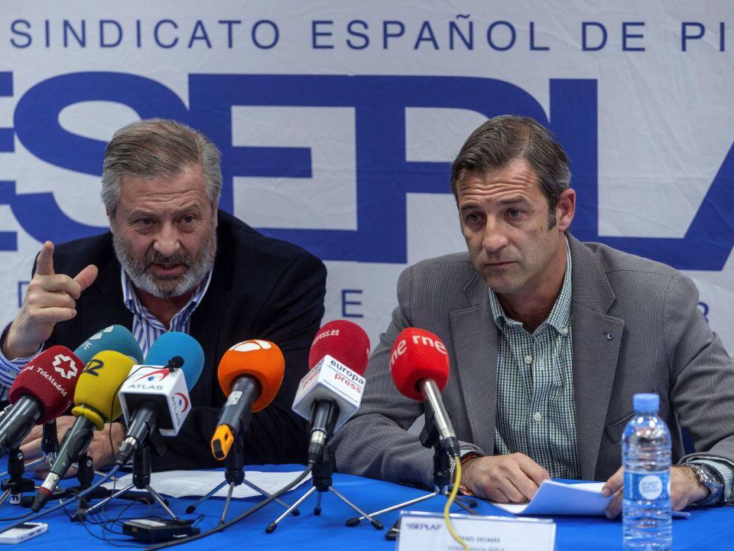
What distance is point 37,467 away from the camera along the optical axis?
541cm

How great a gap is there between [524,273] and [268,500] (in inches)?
70.9

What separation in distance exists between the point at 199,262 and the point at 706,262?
6.37ft

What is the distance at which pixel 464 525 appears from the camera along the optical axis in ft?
12.4

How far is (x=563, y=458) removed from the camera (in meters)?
5.94

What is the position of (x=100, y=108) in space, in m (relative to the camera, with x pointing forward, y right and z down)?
(7.95, -1.10, -0.69)

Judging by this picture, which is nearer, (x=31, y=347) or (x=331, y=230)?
(x=31, y=347)

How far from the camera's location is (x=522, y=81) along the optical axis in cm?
734

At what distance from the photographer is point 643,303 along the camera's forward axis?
591cm

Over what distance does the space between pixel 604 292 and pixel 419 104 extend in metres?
1.72

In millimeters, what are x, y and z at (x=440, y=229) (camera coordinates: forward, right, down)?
(7608, 290, -182)

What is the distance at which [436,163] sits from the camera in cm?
753

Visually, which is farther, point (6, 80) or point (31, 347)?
point (6, 80)

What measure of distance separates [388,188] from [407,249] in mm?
252

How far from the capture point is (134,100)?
790cm

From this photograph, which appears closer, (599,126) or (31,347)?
(31,347)

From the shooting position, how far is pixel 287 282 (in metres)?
6.77

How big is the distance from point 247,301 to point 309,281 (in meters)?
0.26

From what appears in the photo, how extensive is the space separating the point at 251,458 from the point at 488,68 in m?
2.16

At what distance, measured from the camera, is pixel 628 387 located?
5.80 metres

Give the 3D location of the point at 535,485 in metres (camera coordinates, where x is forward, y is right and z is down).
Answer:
(4.73, 0.41, 0.51)
